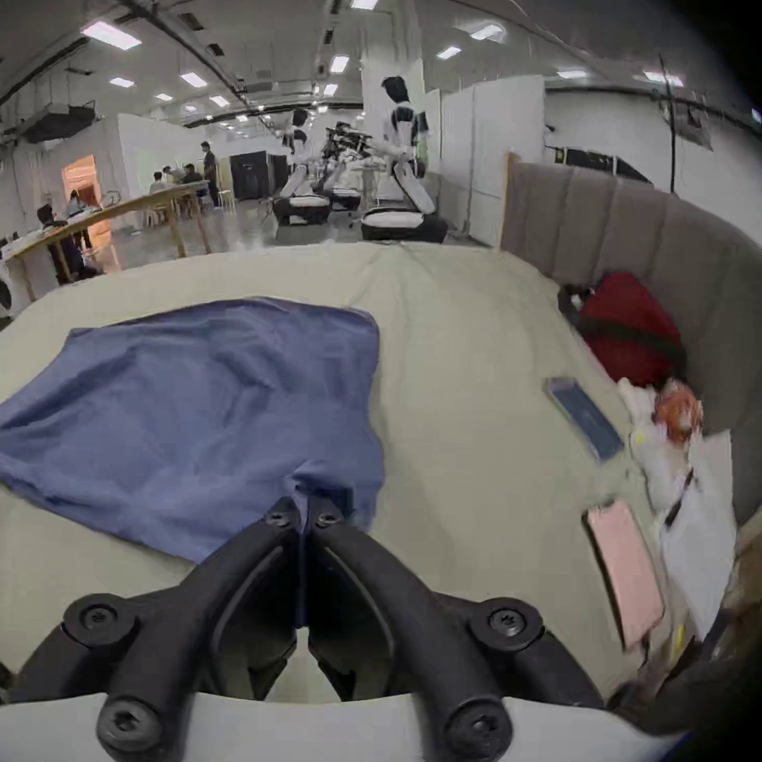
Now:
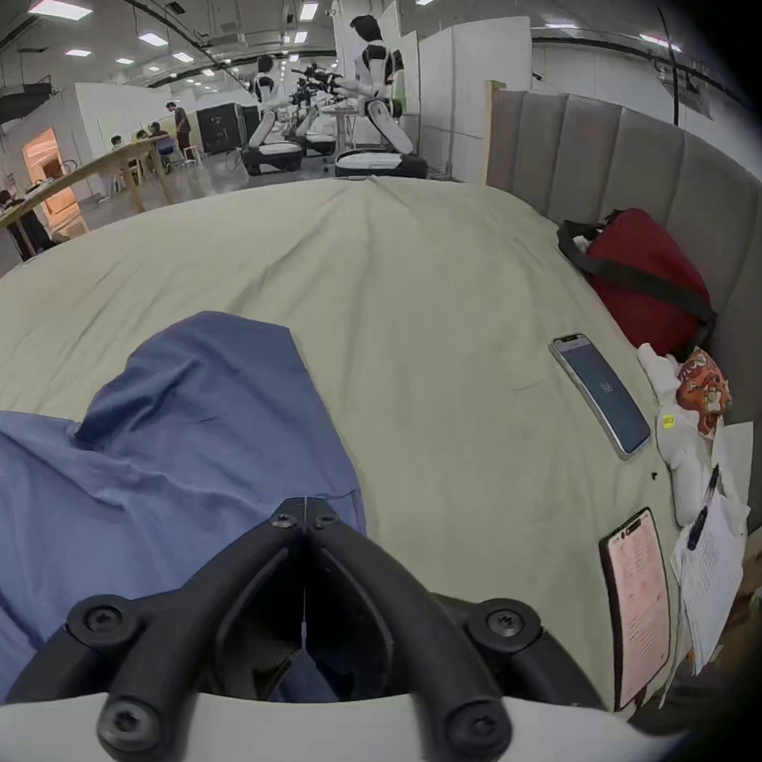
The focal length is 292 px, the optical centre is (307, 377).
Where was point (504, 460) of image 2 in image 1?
[506, 459]
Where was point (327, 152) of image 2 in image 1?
[353, 206]
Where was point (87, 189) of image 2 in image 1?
[121, 222]
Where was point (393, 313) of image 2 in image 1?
[427, 361]
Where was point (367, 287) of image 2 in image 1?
[406, 341]
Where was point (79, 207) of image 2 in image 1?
[111, 235]
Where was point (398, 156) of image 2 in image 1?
[420, 216]
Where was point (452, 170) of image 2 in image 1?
[469, 228]
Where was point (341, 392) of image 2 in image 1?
[395, 413]
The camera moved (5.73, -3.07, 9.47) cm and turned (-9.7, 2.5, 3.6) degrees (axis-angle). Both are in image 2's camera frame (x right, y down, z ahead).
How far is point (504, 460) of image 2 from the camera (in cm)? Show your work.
Match in image 1: (506, 459)
Lens distortion: too large to triangulate
Depth: about 17.1 cm
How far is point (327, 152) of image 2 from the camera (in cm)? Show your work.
Match in image 1: (353, 206)
Lens distortion: too large to triangulate
Depth: about 353.8 cm
